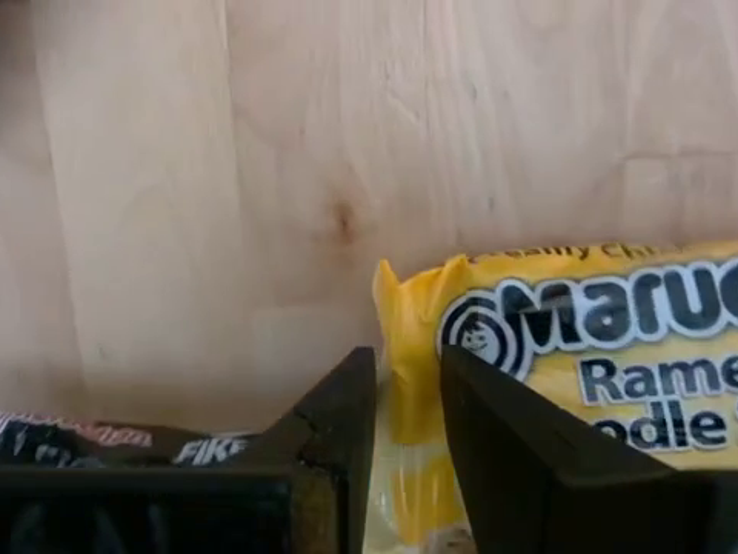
From where this photo was taken, how far away is the dark packet at (49, 439)?
0.106m
How much up-down offset separates the dark packet at (49, 439) from the TCP's approach line in the tool frame?
down 0.014m
Lateral offset direction of the yellow Maruchan packet at (648, 362) relative to the TCP: left or right?
right
Tell me how far into the scene the yellow Maruchan packet at (648, 362) sits, measured from the camera.
0.099m
Determine the vertical component, in the gripper camera image, of the yellow Maruchan packet at (648, 362)'s offset from the gripper's pointing line.
up 0.005m
The dark packet at (49, 439) — left of the gripper or not?
yes
